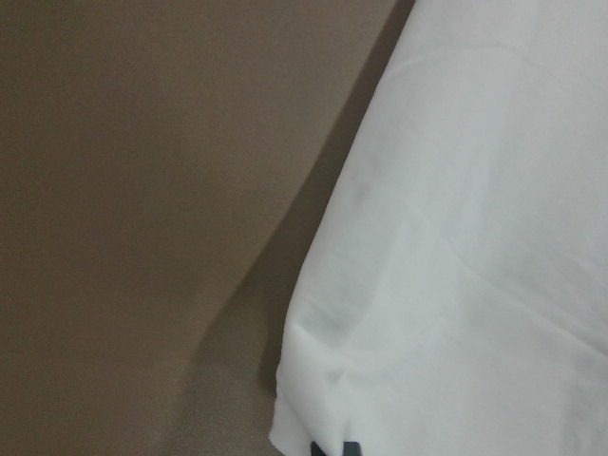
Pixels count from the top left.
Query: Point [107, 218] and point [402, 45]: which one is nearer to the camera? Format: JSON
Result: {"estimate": "point [107, 218]"}
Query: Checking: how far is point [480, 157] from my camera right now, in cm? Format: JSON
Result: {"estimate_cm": 20.7}
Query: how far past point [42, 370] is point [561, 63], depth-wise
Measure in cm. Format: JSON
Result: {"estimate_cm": 6.6}
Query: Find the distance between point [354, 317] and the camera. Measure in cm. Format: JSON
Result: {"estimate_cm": 18.4}
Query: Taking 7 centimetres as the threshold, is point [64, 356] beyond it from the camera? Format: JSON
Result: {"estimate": true}
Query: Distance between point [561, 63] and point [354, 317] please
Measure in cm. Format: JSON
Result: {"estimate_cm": 16.8}
